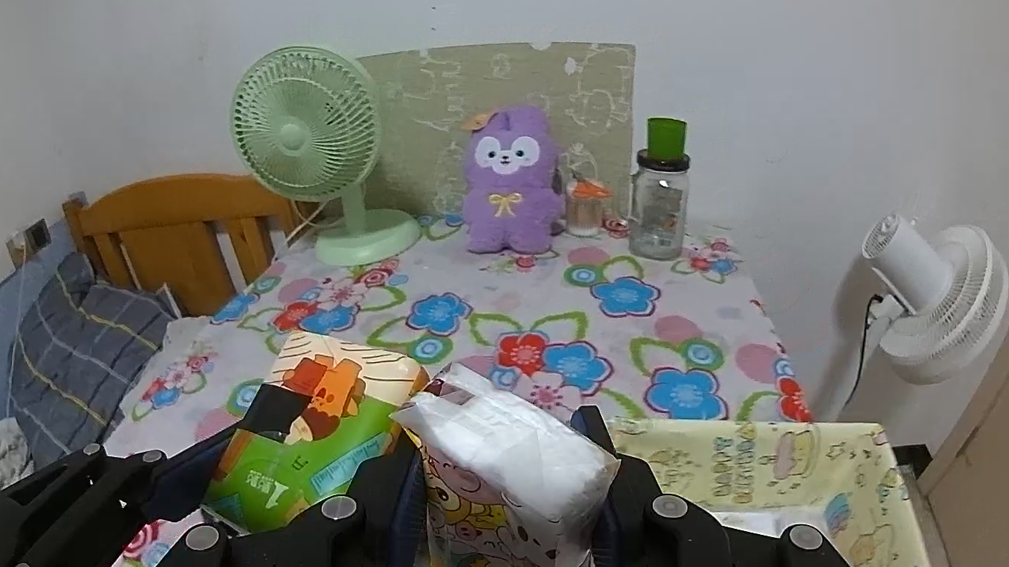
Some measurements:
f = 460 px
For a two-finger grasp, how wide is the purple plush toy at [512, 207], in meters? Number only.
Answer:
0.12
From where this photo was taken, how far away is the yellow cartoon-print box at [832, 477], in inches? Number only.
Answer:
9
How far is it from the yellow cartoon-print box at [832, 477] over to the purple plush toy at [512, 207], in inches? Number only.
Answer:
19
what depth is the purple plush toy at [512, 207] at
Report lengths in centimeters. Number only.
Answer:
60
